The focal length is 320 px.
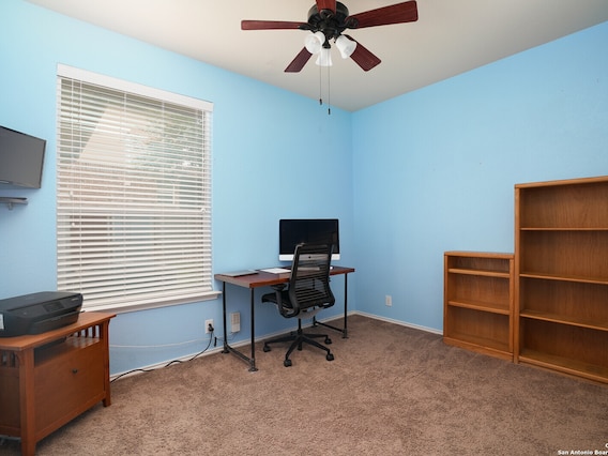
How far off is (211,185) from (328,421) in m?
2.20

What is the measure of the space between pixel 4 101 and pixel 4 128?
13.9 inches

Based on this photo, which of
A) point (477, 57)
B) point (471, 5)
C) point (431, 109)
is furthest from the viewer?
point (431, 109)

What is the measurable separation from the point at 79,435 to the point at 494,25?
13.1ft

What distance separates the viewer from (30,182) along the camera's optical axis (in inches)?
83.1

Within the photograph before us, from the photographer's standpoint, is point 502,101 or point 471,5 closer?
point 471,5

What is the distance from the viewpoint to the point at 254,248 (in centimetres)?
341

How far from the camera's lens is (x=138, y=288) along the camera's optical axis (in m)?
2.69

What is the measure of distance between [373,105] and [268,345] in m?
3.20

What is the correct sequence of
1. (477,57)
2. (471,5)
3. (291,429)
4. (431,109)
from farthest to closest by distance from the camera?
(431,109)
(477,57)
(471,5)
(291,429)

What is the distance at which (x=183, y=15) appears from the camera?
2371mm

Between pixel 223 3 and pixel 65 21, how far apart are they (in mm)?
1168

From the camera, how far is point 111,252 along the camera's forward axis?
256 centimetres

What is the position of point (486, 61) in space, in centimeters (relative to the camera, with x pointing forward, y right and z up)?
(307, 176, 161)

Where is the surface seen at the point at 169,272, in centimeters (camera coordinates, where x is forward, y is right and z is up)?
(286, -119, -39)

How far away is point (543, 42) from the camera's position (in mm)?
2740

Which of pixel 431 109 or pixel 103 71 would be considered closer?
pixel 103 71

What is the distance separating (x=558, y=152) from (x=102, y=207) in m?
3.80

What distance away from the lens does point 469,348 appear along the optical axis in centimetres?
304

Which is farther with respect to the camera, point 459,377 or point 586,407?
point 459,377

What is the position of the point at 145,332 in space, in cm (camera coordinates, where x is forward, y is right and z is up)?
(269, -132, -87)

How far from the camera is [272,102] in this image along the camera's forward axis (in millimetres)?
3534

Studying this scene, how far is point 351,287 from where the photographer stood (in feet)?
14.4
